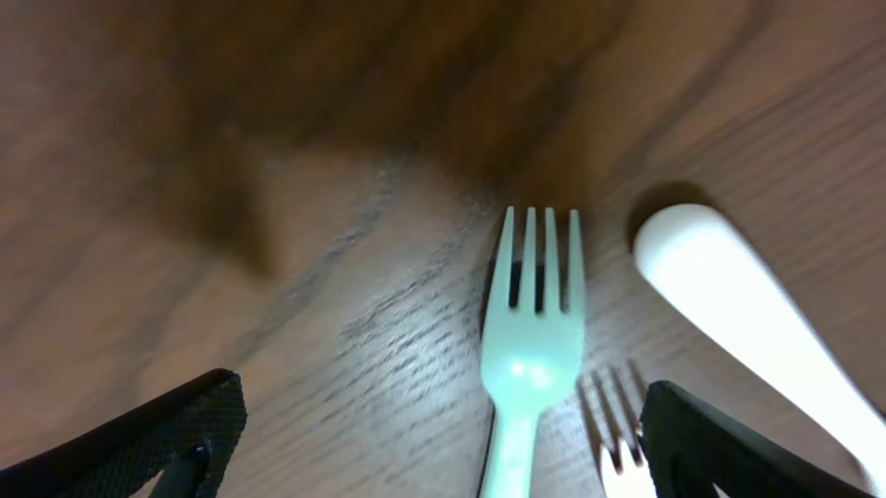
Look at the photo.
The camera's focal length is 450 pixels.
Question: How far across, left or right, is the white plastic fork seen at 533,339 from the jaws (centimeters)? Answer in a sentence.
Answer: Taken left-right from the claw, the white plastic fork seen at 533,339 is located 2 centimeters right.

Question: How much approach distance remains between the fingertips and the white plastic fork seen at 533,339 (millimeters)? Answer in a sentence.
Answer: Along where the gripper points, the separation between its tips and the white plastic fork seen at 533,339 is 18 millimeters.

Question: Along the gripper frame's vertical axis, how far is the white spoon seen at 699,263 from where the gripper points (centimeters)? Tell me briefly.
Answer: It's 2 centimeters up.

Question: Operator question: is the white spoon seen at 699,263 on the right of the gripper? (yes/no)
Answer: Yes.

